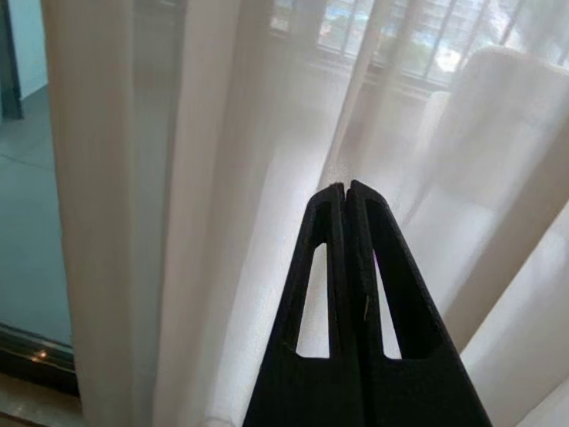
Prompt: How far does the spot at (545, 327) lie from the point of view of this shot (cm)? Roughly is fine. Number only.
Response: 55

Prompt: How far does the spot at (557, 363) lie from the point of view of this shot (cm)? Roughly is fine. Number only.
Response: 56

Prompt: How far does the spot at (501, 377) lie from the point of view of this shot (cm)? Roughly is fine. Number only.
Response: 59

